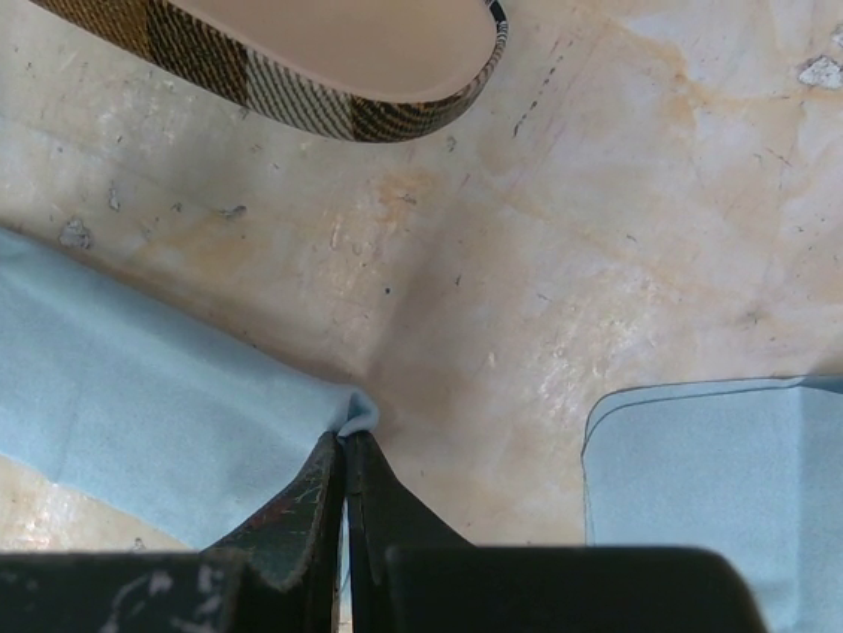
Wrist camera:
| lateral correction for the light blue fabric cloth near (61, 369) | left |
